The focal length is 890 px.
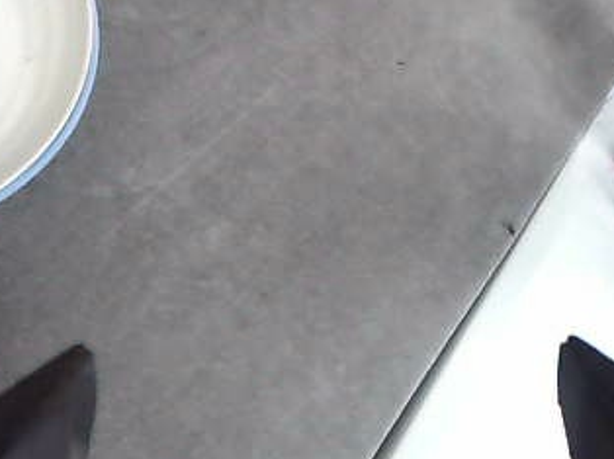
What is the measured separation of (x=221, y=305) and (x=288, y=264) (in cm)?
3.8

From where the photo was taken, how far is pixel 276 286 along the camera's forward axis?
388mm

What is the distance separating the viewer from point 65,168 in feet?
1.185

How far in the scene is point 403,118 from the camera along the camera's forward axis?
0.457 metres

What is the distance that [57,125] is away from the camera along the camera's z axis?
0.318 metres

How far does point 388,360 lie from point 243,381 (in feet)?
0.233

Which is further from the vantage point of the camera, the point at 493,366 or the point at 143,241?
the point at 493,366

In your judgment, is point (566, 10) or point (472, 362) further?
point (566, 10)

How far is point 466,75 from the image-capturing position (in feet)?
1.610

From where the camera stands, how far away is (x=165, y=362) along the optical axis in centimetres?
35.4

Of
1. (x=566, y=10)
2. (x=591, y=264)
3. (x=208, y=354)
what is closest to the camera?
(x=208, y=354)

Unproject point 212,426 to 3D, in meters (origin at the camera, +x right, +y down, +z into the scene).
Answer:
(-0.037, 0.076, 0.354)

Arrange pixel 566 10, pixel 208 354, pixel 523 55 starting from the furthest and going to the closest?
pixel 566 10, pixel 523 55, pixel 208 354

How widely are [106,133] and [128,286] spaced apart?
0.067 m

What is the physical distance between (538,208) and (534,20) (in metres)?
0.131

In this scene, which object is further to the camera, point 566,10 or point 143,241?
point 566,10

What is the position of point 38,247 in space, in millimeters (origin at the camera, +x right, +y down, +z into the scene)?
(-103, 6, 345)

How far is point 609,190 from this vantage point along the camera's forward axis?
510mm

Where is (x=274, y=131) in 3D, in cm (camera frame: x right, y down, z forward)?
(-1.5, -4.6, 41.6)

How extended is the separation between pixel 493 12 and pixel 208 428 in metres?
0.306

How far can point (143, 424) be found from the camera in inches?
13.46

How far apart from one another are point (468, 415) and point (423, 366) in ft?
0.099

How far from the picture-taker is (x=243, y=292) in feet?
1.247
